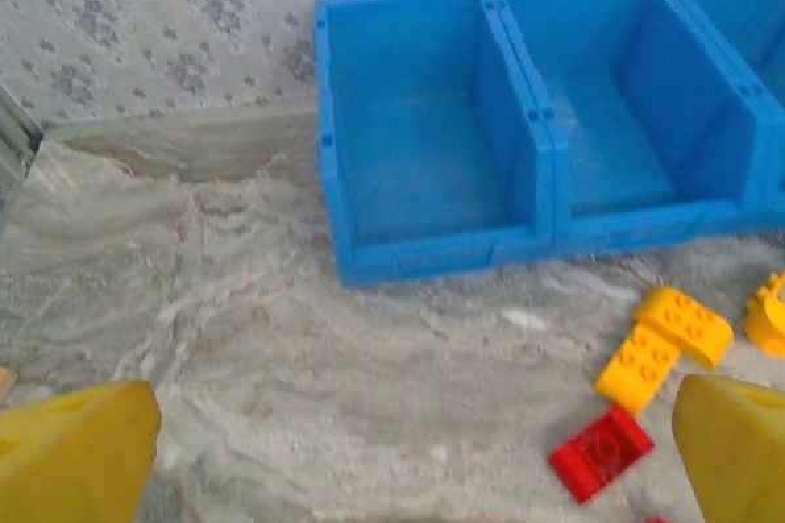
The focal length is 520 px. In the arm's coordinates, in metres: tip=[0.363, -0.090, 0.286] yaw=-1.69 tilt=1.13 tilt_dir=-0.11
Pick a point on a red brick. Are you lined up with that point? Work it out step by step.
Red brick: pixel (603, 453)
Where the gripper would land if lowered vertically: below the image
Gap right in the image ≈ 0.112 m
Gap up in the image ≈ 0.053 m
Image right, in the arm's axes = (cos(yaw), sin(yaw)) = (cos(-1.69), sin(-1.69)) = (-0.119, -0.993)
Image up, in the arm's axes = (-sin(yaw), cos(yaw)) = (0.993, -0.119)
Move = gap right × image right + gap up × image up = 0.112 × (-0.119, -0.993) + 0.053 × (0.993, -0.119) = (0.039, -0.118) m
New position = tip + move = (0.363, -0.090) + (0.039, -0.118) = (0.402, -0.208) m
Length of the move = √(0.039² + (-0.118)²) = 0.124 m
Lined up (within 0.02 m)? 0.124 ≥ 0.02, so no
